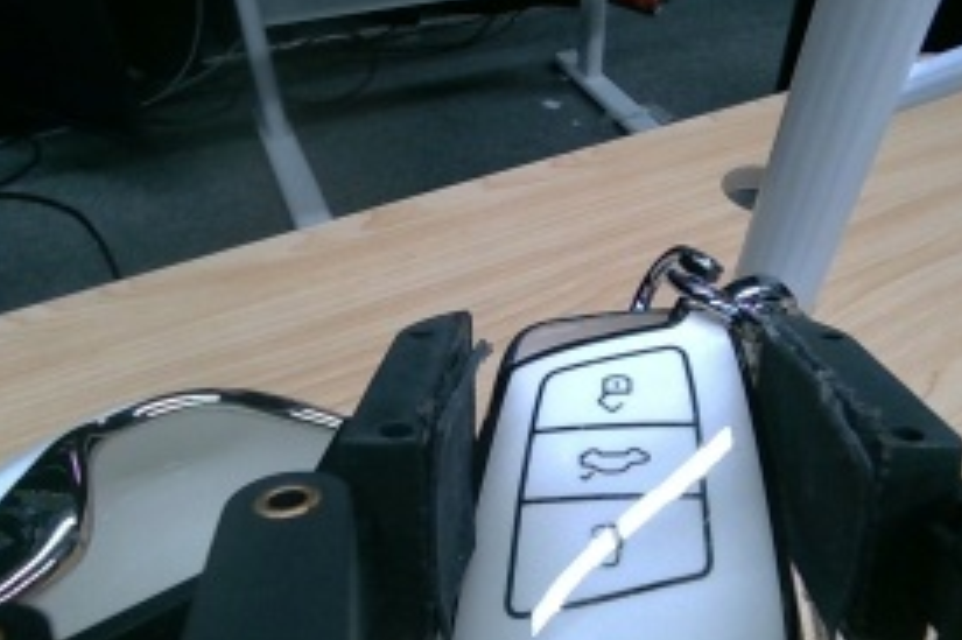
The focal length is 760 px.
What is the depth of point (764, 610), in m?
0.08
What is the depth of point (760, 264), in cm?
16.9
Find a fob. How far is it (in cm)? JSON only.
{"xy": [627, 638], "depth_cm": 7.9}
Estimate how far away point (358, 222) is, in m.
0.41
